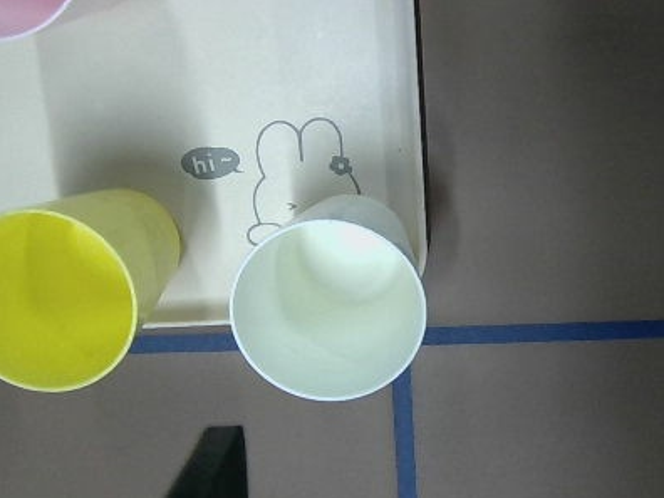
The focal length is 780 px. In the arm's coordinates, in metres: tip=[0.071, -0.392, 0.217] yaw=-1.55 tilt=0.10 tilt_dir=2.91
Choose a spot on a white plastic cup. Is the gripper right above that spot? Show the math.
White plastic cup: pixel (327, 309)
Going straight down, the gripper lands at: (466, 189)
Offset right in the picture ≈ -0.066 m
Offset up in the picture ≈ -0.051 m
Picture right, in the arm's axes = (cos(yaw), sin(yaw)) = (cos(-1.55), sin(-1.55)) = (0.021, -1.000)
Picture up, in the arm's axes = (-sin(yaw), cos(yaw)) = (1.000, 0.021)
Move = offset right · picture right + offset up · picture up = -0.066 · (0.021, -1.000) + (-0.051) · (1.000, 0.021) = (-0.052, 0.065) m
Goal = tip + move = (0.071, -0.392) + (-0.052, 0.065) = (0.019, -0.327) m
Length of the move = √((-0.052)² + 0.065²) = 0.083 m
Lined up (within 0.02 m)? 0.083 ≥ 0.02, so no
